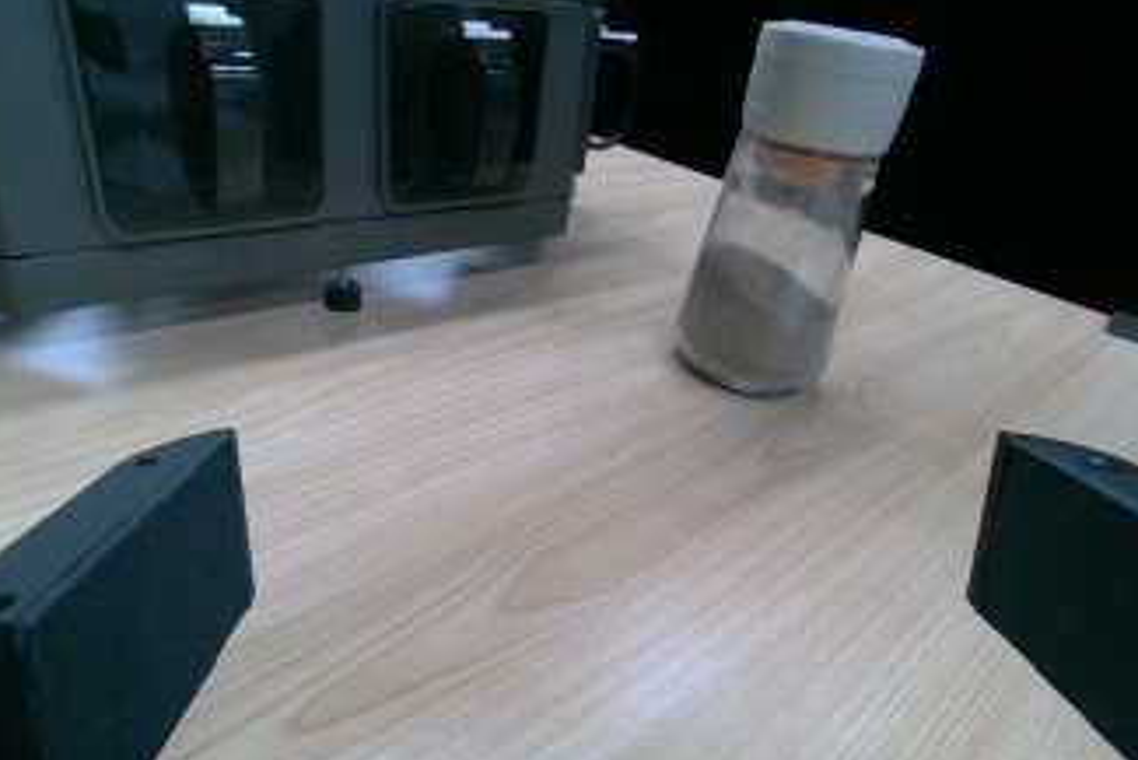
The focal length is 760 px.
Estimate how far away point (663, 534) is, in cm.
23.9
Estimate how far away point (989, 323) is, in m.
0.444
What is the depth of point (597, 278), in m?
0.426
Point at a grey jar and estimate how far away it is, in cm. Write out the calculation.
Location: (793, 208)
Edges: (722, 188), (860, 228)
Size in pixels = sqrt((860 - 722)^2 + (228 - 188)^2) = 144 px
Actual size ≈ 5.6 cm
Depth = focal length * actual size / size in pixels = 760 * 5.6 / 144 = 29.6 cm
